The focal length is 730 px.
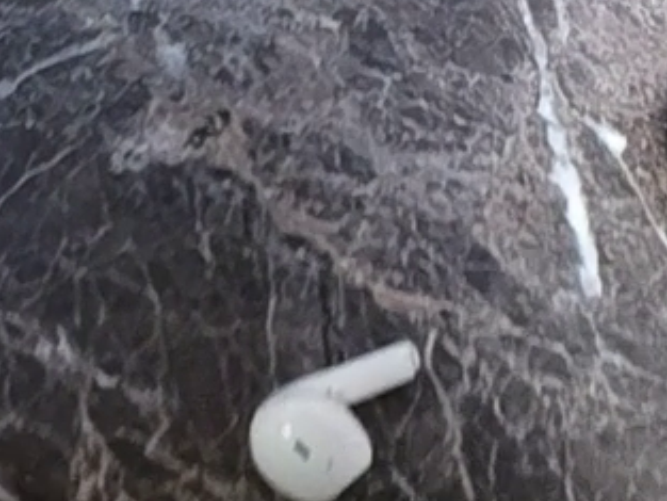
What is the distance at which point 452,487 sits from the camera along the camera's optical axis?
112 mm

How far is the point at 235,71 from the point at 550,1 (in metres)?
0.088

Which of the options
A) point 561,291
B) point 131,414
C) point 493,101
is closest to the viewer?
point 131,414

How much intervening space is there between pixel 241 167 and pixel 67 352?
1.90 inches

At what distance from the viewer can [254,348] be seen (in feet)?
0.391

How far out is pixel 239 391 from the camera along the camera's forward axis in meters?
0.115

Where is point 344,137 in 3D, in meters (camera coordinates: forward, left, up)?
(0.145, -0.002, 0.022)

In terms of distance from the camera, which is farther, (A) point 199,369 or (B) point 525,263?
(B) point 525,263

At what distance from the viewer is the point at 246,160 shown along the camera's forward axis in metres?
0.138

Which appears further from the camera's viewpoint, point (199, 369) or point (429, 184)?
point (429, 184)

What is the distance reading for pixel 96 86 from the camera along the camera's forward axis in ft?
0.468

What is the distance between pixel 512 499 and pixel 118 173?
0.299 ft

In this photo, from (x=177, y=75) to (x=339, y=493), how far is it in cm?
9.0

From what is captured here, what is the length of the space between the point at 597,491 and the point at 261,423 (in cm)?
5.9

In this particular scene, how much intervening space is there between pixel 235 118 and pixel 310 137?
15mm

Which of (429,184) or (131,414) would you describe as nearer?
(131,414)

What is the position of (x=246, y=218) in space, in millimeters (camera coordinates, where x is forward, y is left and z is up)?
(132, 16, 6)

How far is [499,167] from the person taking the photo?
147mm

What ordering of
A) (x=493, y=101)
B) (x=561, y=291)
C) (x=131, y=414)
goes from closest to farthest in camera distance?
(x=131, y=414) < (x=561, y=291) < (x=493, y=101)

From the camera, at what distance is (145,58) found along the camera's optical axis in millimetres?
149

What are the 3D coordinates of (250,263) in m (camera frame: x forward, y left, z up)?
(0.127, 0.014, -0.002)

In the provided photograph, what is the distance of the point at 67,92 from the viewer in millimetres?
141

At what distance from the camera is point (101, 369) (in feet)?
0.370
